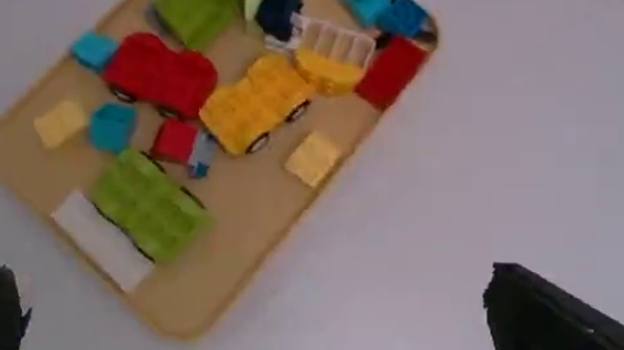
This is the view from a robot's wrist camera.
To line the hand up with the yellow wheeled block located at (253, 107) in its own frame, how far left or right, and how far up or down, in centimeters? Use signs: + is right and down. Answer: -0.1, 12.0
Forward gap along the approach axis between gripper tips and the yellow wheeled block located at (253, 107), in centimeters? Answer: 32.9
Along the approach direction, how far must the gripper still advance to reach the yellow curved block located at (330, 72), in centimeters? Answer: 34.8
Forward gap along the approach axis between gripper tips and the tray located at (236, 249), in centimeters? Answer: 26.5
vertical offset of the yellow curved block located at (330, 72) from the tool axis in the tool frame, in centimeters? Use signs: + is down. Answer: 9.5
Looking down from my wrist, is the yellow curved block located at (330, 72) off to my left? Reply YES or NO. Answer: NO.
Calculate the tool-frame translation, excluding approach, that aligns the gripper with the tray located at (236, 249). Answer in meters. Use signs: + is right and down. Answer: -0.015, 0.223
